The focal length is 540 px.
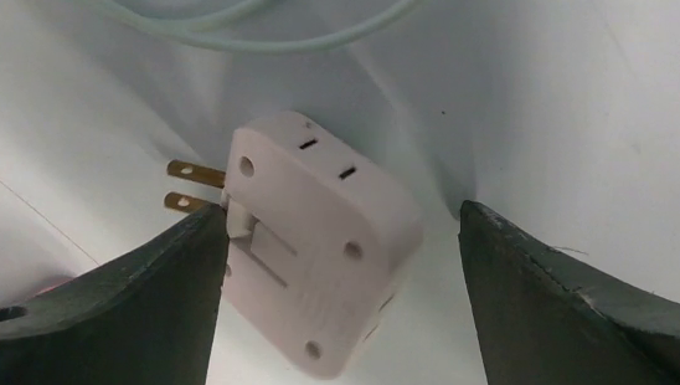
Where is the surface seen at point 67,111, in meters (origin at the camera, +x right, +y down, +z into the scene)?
(-0.082, -0.025, 0.160)

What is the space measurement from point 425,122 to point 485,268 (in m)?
0.04

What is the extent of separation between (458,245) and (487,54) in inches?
2.26

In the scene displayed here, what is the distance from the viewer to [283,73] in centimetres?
13.7

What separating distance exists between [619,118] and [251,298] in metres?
0.11

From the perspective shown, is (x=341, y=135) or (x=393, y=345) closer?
(x=341, y=135)

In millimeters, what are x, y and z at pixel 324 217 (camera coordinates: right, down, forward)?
(-4, 6, 125)

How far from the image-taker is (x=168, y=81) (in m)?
0.15

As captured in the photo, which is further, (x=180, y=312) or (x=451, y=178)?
(x=451, y=178)

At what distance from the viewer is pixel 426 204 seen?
6.00 inches

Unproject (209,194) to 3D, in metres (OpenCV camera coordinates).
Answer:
(-0.039, 0.000, 0.161)

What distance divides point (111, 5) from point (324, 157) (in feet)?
0.23

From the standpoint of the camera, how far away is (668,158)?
0.13m

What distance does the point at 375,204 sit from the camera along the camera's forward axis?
0.395ft

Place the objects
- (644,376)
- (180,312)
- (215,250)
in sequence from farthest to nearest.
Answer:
(215,250) → (180,312) → (644,376)

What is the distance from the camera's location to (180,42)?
0.14 m

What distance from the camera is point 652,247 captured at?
14.5 cm

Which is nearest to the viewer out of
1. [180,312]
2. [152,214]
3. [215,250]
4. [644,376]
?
[644,376]

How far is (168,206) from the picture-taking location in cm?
17.3

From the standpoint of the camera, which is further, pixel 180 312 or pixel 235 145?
pixel 235 145

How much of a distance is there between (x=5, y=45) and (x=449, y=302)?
0.15 metres

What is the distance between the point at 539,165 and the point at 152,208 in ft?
0.40

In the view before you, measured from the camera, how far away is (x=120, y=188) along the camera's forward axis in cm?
17.4
